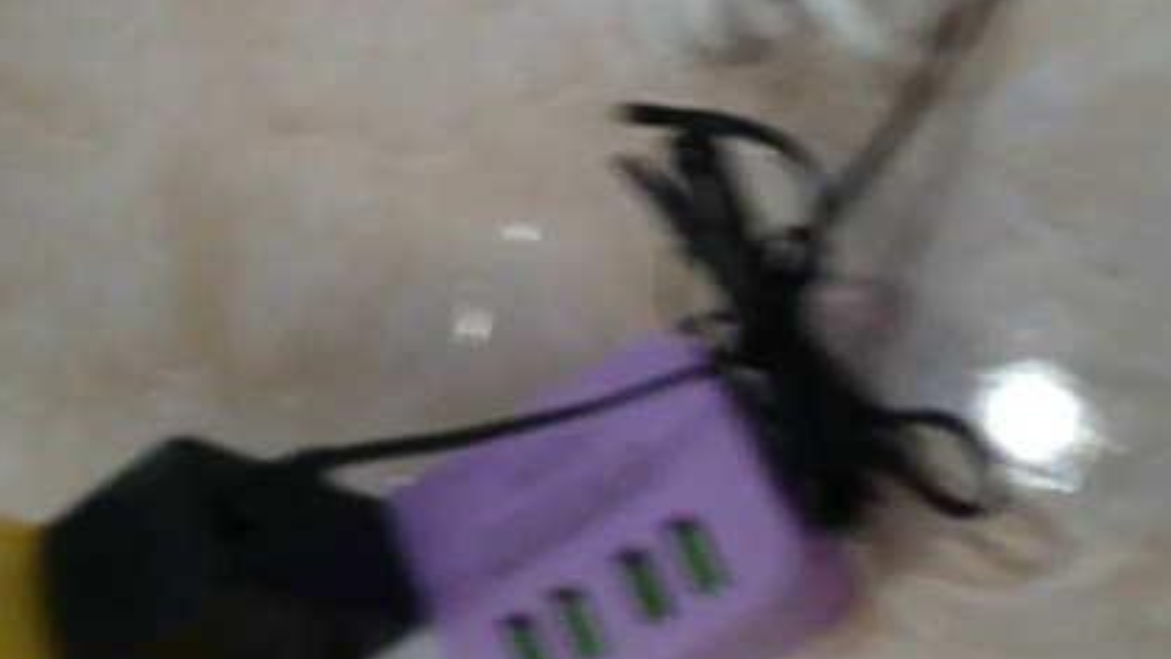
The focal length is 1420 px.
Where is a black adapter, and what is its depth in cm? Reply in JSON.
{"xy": [216, 576], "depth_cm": 18.6}
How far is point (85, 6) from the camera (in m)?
0.368
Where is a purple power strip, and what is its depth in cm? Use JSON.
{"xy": [613, 562], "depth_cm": 21.4}
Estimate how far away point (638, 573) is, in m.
0.212
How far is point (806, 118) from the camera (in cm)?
26.6
